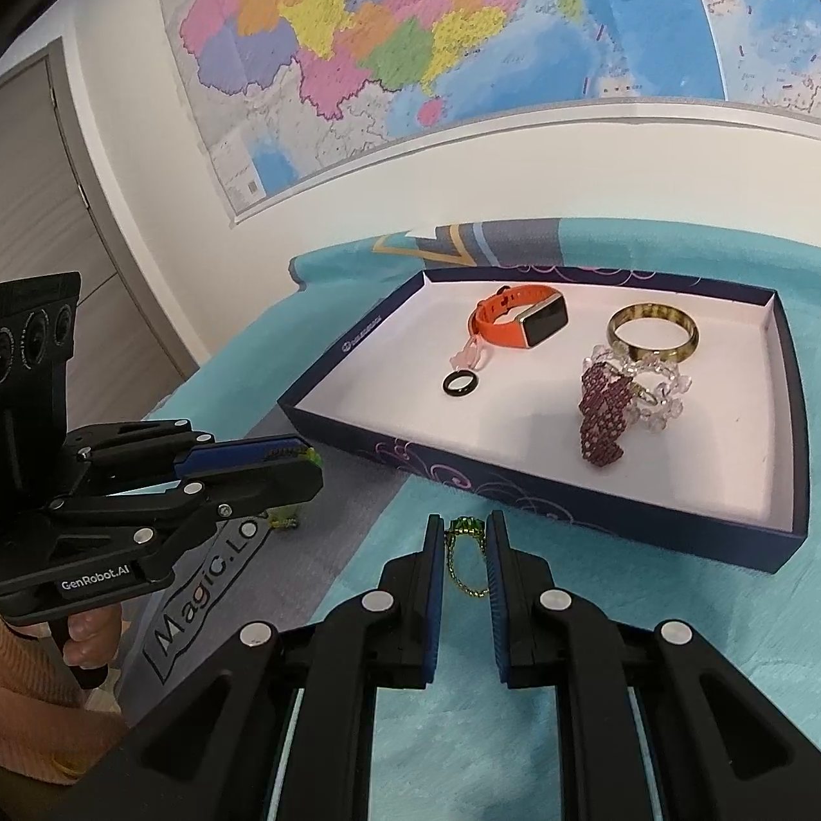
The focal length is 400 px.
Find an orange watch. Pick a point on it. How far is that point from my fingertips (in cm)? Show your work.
Where the fingertips would meet: at (465, 537), depth ≈ 12.9 cm
Orange watch: at (542, 317), depth ≈ 24.9 cm
Forward = object depth − fingertip depth = 24.9 − 12.9 = 12.0 cm
Right of the fingertips ≈ 5.2 cm
Down from the fingertips ≈ -11.0 cm
Distance = √(forward² + right² + down²) = √(12.0² + 5.2² + (-11.0)²) = 17.1 cm
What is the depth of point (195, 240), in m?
0.72
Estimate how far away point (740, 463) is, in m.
0.15
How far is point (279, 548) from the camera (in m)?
0.20
